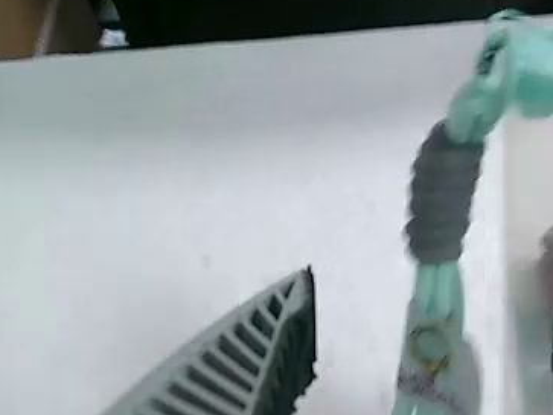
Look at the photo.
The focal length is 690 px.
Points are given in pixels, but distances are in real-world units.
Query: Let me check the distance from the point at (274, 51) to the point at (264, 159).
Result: Roughly 11.0 centimetres in a straight line.
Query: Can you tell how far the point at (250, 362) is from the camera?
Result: It's roughly 10.6 centimetres from the lens.
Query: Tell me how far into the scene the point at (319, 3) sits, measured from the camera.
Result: That's 67.5 centimetres.
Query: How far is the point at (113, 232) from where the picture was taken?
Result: That's 41.7 centimetres.
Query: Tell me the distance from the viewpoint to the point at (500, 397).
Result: Roughly 32.8 centimetres.
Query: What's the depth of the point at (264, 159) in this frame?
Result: Around 44.3 centimetres.
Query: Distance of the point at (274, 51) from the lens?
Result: 51.1 centimetres.
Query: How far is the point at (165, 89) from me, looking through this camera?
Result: Approximately 49.4 centimetres.
